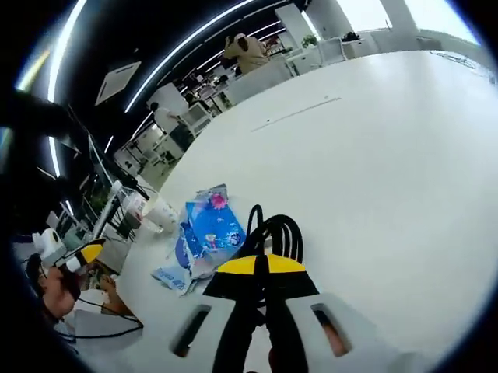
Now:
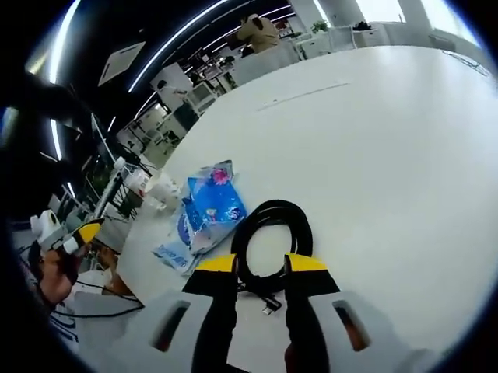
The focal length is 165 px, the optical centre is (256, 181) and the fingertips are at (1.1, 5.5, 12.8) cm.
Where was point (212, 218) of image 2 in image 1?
[212, 245]
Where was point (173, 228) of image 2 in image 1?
[170, 251]
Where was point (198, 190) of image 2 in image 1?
[196, 215]
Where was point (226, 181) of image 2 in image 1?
[224, 205]
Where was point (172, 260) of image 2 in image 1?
[170, 283]
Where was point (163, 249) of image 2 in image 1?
[162, 272]
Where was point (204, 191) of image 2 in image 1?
[202, 216]
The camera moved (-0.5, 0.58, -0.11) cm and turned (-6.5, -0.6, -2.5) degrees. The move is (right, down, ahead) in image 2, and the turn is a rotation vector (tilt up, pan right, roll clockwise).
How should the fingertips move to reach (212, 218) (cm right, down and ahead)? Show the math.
In image 1: (212, 245)
Lens distortion: small
With the camera's turn undone = (212, 245) rotated by (6.5, 0.6, 2.5) degrees = (213, 222)
Parallax in y = 222 - 218 = 4 px, too small to triangulate
Depth by eye ≈ 21.0 cm
Right of the camera ≈ -5.9 cm
Down from the camera ≈ 4.9 cm
Offset = (right, down, depth) - fingertips = (-5.9, 4.9, 21.0) - (1.1, 5.5, 12.8) = (-7.0, -0.6, 8.2) cm
If I closed now, would that point be between the fingertips? no
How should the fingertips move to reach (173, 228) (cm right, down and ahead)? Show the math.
In image 1: (170, 251)
Lens distortion: too large to triangulate
Depth by eye ≈ 28.8 cm
Right of the camera ≈ -16.6 cm
Down from the camera ≈ 9.3 cm
Offset = (right, down, depth) - fingertips = (-16.6, 9.3, 28.8) - (1.1, 5.5, 12.8) = (-17.7, 3.8, 16.0) cm
If I closed now, would that point be between the fingertips? no
